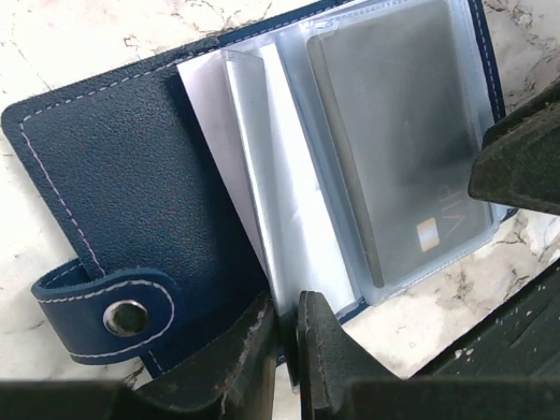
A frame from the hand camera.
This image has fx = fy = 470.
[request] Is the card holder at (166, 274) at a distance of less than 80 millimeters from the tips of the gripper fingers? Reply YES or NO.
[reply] YES
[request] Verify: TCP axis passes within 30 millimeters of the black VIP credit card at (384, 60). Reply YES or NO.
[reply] NO
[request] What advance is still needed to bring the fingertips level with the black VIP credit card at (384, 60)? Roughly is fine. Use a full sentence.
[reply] In the pointing direction, the distance still to close between the jaws and the black VIP credit card at (384, 60) is 0.06 meters.
